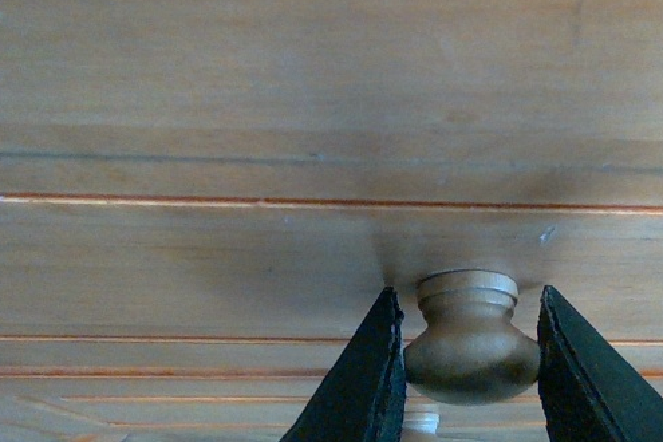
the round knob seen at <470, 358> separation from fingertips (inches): 0.7
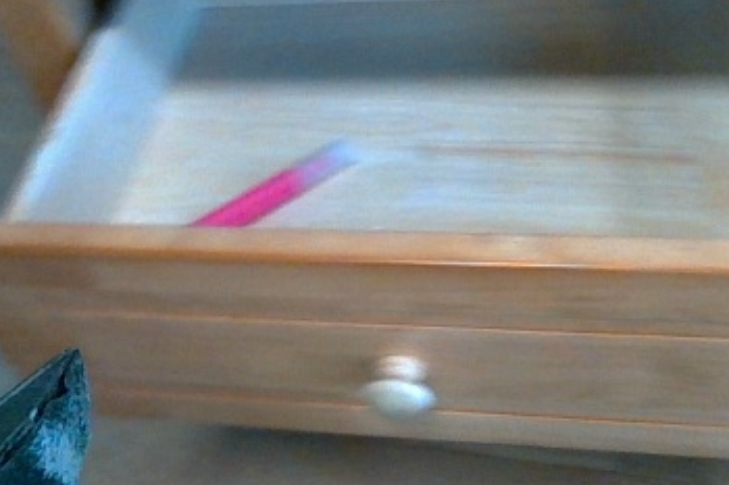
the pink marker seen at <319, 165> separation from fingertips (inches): 13.6
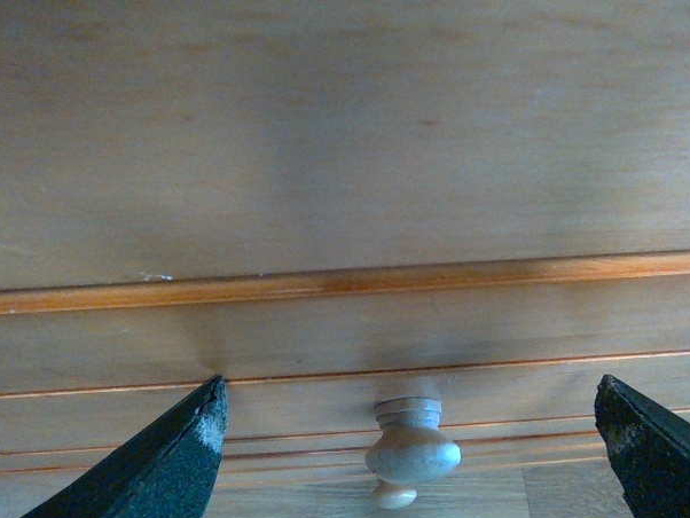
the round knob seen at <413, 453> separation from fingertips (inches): 1.1
